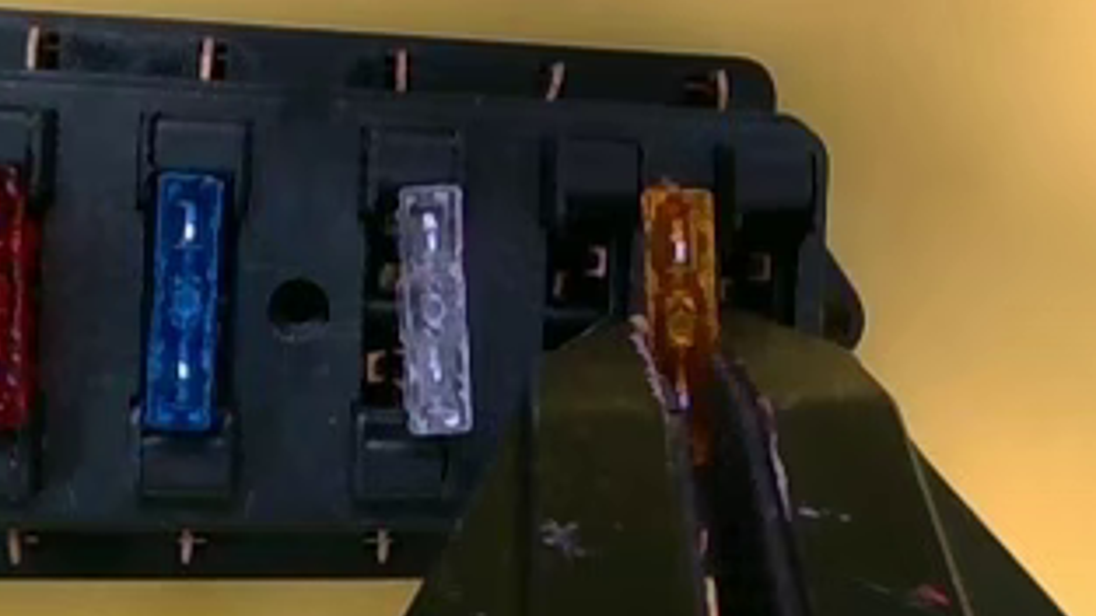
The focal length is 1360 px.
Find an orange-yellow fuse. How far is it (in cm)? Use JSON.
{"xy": [681, 215], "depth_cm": 10.4}
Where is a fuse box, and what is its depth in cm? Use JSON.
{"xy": [12, 292], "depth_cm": 10.0}
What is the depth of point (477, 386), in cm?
10.9
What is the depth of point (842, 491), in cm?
7.1
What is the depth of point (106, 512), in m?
0.104
